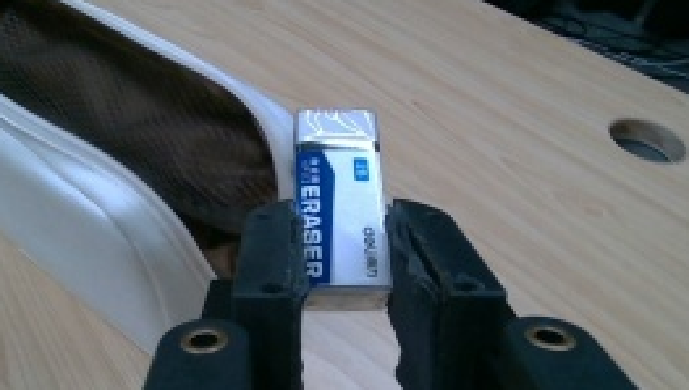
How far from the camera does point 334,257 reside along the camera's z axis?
0.089 metres

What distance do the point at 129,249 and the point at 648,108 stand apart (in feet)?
1.289

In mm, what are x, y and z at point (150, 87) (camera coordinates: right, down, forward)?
(-85, -47, 244)

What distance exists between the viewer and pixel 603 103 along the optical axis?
0.427m

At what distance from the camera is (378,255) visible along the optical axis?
0.090m

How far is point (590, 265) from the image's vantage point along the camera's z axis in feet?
0.999

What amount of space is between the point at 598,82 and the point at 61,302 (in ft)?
1.321

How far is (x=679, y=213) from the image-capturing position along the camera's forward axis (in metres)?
0.345

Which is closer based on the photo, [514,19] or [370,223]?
[370,223]

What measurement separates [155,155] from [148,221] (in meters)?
0.067

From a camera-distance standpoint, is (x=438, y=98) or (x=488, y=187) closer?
(x=488, y=187)

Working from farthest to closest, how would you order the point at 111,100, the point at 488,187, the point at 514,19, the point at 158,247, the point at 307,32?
the point at 514,19 > the point at 307,32 > the point at 488,187 > the point at 111,100 > the point at 158,247

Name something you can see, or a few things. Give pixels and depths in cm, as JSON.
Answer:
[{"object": "small boxy eraser", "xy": [339, 208], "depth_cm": 9.3}]

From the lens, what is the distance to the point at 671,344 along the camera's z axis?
275 mm

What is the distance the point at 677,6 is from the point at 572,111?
1869mm

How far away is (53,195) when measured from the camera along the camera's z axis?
0.174 m

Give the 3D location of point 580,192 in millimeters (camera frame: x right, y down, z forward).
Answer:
(138, -1, 348)

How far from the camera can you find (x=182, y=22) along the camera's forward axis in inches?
17.87
